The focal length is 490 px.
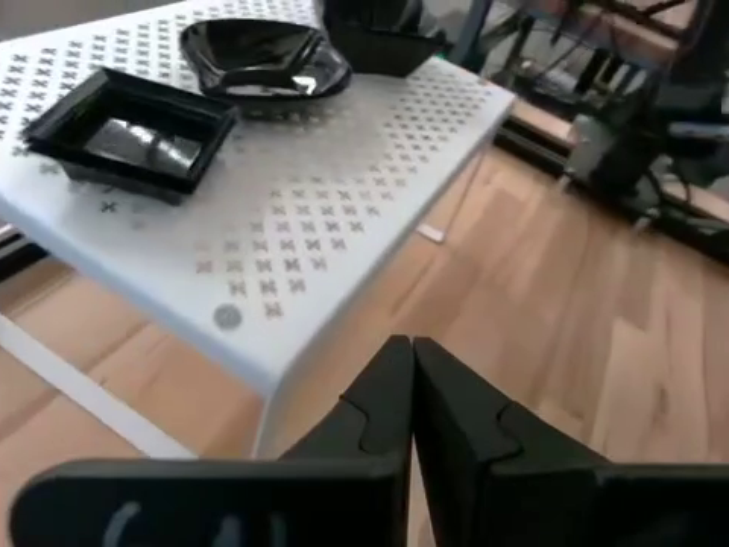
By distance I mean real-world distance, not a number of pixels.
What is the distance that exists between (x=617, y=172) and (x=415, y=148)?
42.5cm

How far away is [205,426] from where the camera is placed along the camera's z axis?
0.979 ft

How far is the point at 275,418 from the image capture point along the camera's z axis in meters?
0.188

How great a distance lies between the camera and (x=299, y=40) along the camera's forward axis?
11.26 inches

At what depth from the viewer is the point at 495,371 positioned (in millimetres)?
385

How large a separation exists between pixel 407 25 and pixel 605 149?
0.395 m

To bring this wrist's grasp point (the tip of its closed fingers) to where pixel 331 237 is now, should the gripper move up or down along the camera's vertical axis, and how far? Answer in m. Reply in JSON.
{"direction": "up", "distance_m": 0.036}

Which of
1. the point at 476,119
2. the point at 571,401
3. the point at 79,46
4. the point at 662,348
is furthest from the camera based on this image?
the point at 662,348

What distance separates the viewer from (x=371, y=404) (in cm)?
7.2

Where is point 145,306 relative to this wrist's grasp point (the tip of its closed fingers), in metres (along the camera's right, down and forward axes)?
(-0.090, -0.009, 0.066)

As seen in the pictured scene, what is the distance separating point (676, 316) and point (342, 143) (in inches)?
16.44

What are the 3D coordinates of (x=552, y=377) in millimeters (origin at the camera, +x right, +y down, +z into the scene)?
(152, 85, 395)

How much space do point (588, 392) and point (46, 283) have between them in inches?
16.27

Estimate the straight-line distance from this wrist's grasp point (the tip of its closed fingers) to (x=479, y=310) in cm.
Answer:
33.1

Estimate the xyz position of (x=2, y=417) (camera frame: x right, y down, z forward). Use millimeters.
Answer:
(-201, 80, 272)

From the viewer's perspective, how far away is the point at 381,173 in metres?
0.258

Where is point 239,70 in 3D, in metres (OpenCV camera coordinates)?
(-0.063, -0.102, 0.250)

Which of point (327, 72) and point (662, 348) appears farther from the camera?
point (662, 348)

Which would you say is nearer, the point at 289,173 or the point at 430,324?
the point at 289,173

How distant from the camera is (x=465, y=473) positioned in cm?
6.7

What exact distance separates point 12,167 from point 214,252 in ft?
0.289

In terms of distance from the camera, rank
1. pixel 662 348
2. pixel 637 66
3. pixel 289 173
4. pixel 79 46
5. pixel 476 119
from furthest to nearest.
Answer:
pixel 637 66
pixel 662 348
pixel 476 119
pixel 79 46
pixel 289 173

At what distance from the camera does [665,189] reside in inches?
24.33

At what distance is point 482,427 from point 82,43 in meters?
0.296

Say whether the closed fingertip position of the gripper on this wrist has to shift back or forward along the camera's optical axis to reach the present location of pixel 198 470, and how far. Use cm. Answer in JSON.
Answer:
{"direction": "back", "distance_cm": 7.5}

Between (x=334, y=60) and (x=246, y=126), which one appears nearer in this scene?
(x=246, y=126)

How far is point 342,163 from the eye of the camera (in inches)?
10.07
